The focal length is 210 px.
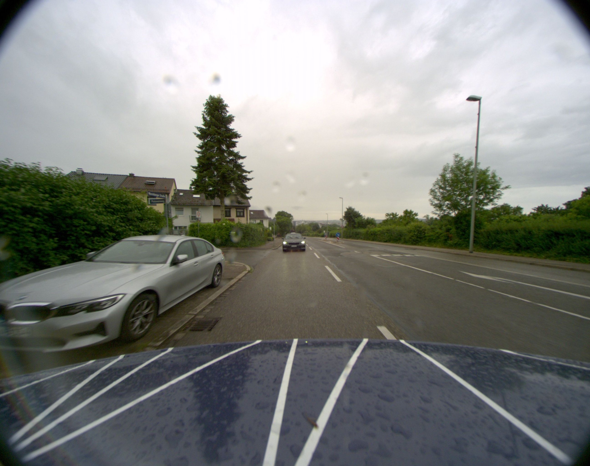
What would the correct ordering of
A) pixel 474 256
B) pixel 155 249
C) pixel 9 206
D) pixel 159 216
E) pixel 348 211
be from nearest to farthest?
pixel 155 249
pixel 9 206
pixel 159 216
pixel 474 256
pixel 348 211

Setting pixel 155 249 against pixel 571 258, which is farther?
pixel 571 258

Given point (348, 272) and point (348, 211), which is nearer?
point (348, 272)

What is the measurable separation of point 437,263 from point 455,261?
209 centimetres

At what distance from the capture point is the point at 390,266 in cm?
937

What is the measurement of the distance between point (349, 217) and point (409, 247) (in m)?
29.3

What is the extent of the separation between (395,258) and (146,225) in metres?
12.4

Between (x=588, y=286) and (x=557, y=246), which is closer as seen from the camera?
(x=588, y=286)

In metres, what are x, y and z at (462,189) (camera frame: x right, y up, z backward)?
(12.41, 3.43, -15.44)

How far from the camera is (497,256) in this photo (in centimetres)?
1342

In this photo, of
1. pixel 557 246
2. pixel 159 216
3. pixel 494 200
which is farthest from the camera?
pixel 494 200

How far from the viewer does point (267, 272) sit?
29.5 ft

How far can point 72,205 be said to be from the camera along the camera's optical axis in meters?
5.93

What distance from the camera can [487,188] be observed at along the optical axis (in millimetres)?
14841

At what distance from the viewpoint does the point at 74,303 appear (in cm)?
251

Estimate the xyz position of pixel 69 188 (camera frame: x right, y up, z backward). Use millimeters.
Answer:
(-7503, 1529, -6843)

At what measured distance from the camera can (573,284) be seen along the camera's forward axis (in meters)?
6.49

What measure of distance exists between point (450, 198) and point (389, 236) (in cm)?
1419

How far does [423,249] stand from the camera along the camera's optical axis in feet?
61.4

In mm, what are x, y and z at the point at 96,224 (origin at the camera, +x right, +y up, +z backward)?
(-6469, 351, -6715)

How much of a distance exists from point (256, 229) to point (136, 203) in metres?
13.1

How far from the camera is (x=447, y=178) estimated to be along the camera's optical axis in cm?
1756

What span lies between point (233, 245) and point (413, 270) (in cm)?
1472
